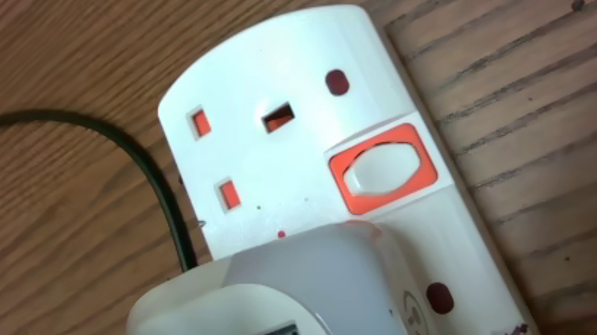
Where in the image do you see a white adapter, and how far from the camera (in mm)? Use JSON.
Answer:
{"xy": [237, 328], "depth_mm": 86}

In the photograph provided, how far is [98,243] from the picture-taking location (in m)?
0.183

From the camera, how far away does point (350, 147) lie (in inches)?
4.47

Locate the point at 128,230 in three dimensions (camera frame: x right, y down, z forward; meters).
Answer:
(-0.065, 0.024, 0.176)

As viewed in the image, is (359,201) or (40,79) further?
(40,79)

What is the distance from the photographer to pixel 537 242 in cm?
11.8

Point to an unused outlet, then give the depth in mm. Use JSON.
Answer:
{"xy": [237, 152], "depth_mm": 126}

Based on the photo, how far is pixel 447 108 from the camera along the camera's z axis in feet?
0.422

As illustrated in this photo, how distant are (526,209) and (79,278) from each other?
0.539 feet

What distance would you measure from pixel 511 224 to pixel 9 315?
0.213 metres

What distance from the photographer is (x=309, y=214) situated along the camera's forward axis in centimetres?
11.5

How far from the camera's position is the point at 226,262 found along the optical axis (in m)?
0.095

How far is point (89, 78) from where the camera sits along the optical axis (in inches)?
7.36

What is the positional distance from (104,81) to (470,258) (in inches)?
5.82

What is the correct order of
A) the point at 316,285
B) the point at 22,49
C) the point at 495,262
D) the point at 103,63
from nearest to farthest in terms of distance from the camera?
the point at 316,285 → the point at 495,262 → the point at 103,63 → the point at 22,49

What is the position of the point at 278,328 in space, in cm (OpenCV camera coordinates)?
(-0.4, 2.8, 8.2)

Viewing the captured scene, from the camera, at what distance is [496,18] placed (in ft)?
0.408

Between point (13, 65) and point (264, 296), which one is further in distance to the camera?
point (13, 65)
